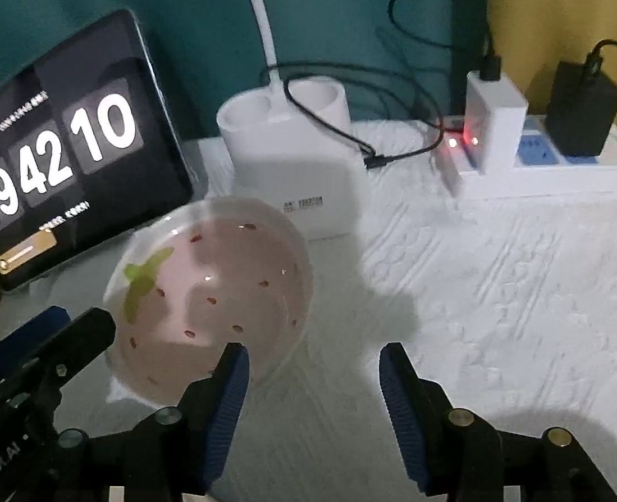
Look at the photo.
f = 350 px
Can you tell me which is farther away, the power strip seen at (542, 168) or pixel (425, 173)?

pixel (425, 173)

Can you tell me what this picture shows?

A black robot gripper is open over a white-covered table holding a pink strawberry-patterned dish, a screen showing large digits, a white holder, and a power strip with chargers and cables.

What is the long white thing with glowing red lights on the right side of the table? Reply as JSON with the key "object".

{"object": "power strip"}

how far between the pink plate seen at (210, 291) and the power strip seen at (542, 168)
(in inches) Number only.

9.7

How far back from the lens is the pink plate seen at (210, 291) (inches)? Number only.

8.6

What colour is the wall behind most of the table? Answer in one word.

Teal

